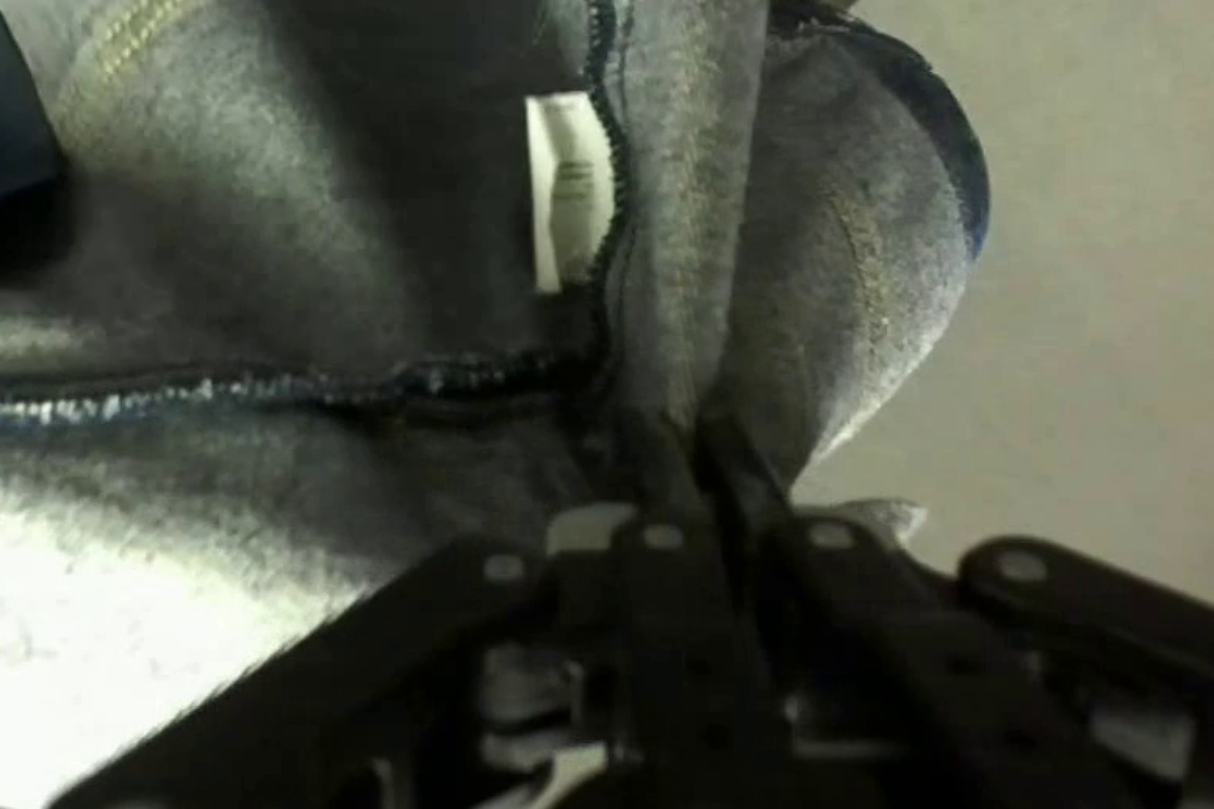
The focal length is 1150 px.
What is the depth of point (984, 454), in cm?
154.6
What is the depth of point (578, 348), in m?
0.17
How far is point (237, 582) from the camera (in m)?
0.15
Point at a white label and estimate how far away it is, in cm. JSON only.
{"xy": [571, 194], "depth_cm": 17.3}
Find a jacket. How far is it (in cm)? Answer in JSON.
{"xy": [301, 182], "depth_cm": 18.1}
